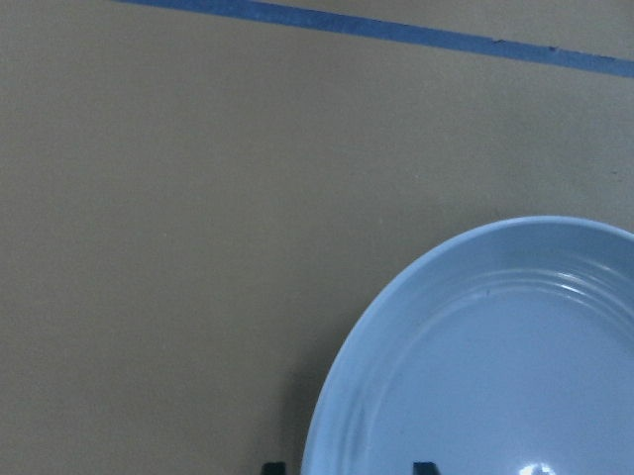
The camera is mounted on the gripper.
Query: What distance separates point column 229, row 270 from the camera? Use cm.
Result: Around 18 cm
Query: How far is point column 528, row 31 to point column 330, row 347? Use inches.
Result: Around 7 in
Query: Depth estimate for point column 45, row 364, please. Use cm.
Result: Around 16 cm
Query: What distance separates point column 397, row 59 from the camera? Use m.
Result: Around 0.21 m
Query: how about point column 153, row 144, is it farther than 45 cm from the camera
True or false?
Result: False
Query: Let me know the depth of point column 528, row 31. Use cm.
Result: Around 23 cm
